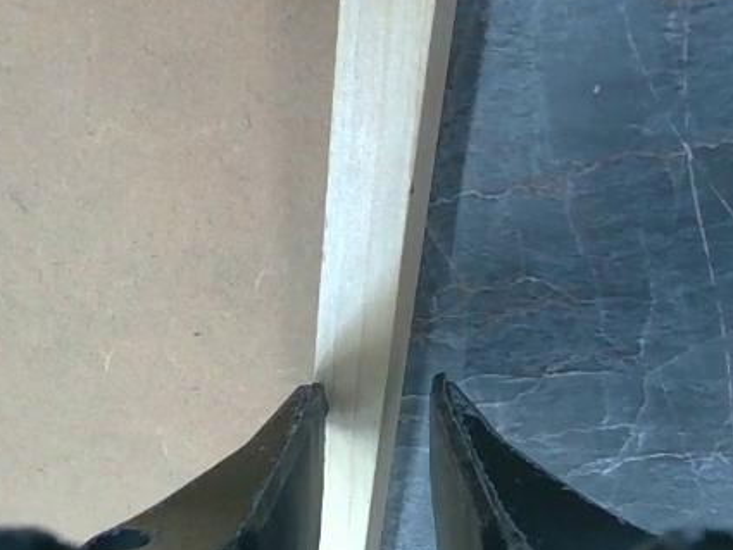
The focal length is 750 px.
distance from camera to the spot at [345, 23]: 13 centimetres
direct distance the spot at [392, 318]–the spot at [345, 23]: 6 centimetres
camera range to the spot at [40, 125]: 16 centimetres
